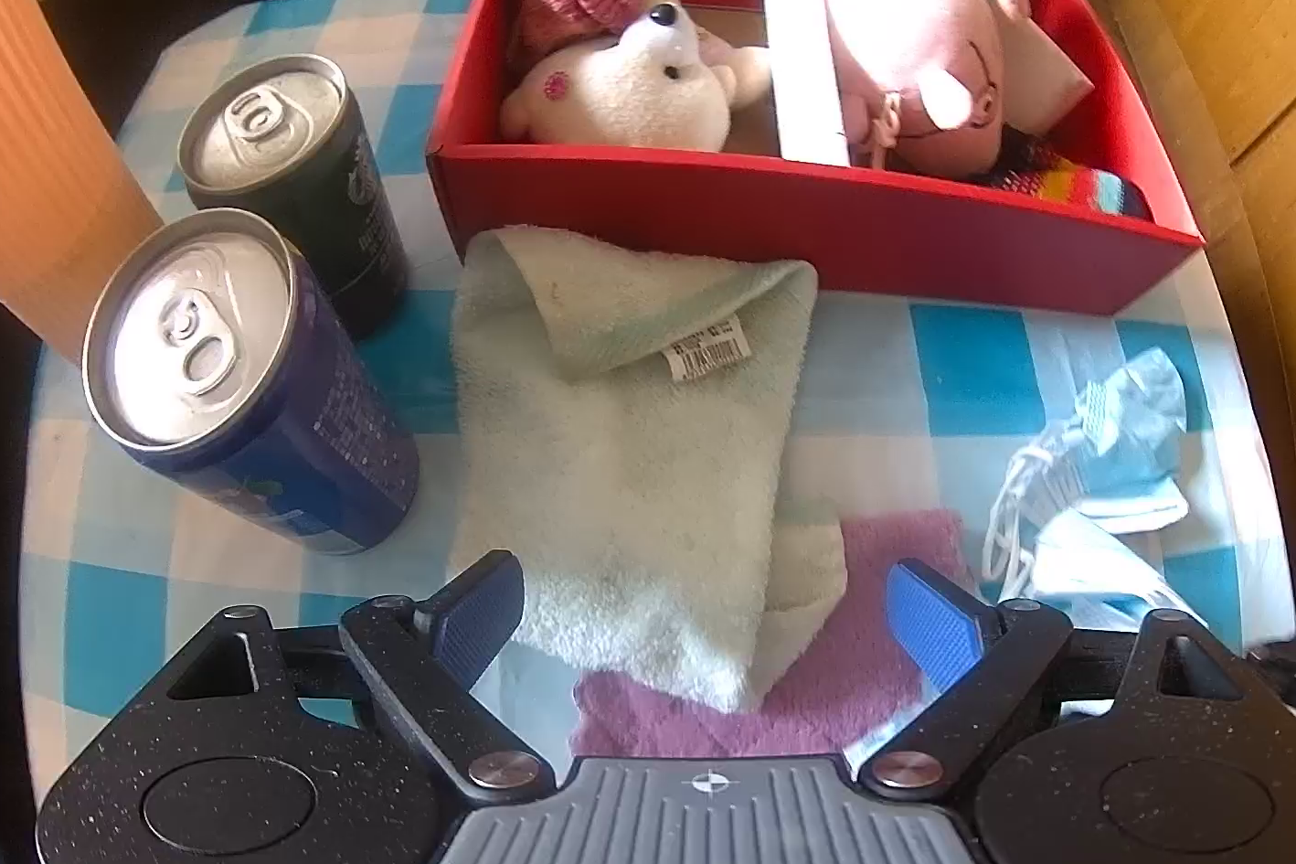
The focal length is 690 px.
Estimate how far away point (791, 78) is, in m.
0.209
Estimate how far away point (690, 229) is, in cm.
21.1
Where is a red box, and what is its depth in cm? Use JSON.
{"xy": [876, 231], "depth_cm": 21.6}
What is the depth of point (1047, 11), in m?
0.287
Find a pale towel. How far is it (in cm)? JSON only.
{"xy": [632, 487], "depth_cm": 19.6}
